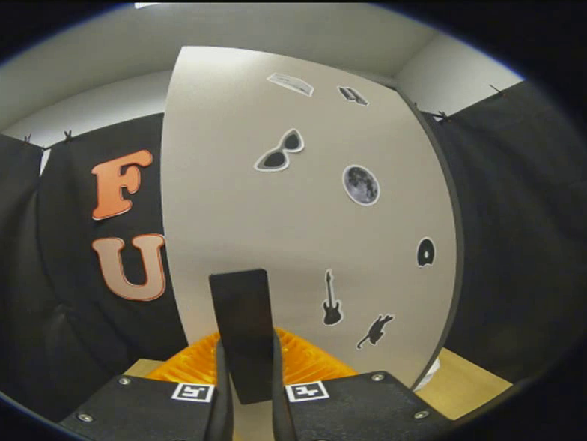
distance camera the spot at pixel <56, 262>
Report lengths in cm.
Roughly 64.3 centimeters
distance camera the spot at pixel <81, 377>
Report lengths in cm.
Roughly 54.3 centimeters
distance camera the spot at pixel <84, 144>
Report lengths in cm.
Roughly 76.8 centimeters
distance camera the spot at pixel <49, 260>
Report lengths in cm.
Roughly 62.0 centimeters
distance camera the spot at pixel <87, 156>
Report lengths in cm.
Roughly 76.2 centimeters
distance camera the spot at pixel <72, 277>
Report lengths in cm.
Roughly 67.6 centimeters
